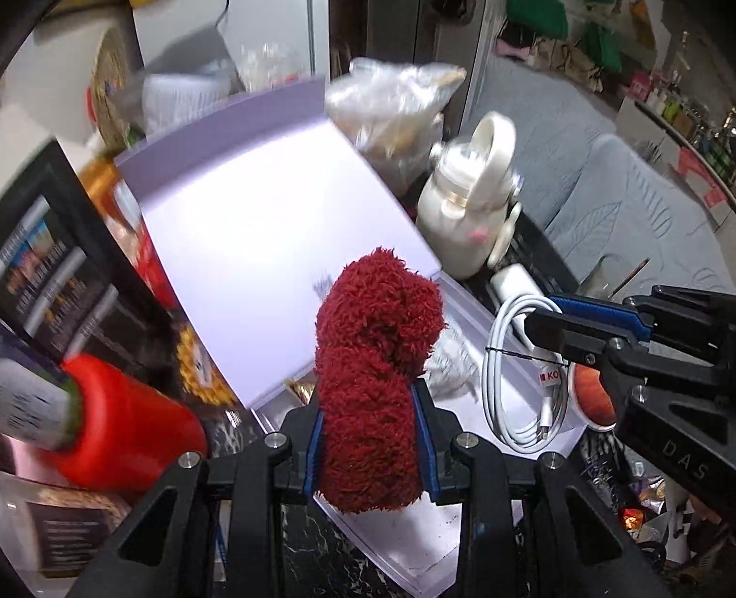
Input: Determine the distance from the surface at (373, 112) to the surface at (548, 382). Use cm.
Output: 29.9
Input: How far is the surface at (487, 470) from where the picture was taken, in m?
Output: 0.061
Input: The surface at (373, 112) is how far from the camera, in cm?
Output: 27.2
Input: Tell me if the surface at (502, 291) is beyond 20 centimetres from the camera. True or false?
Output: True
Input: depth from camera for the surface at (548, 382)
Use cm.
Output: 11.8
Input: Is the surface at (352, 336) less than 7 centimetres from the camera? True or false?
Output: False
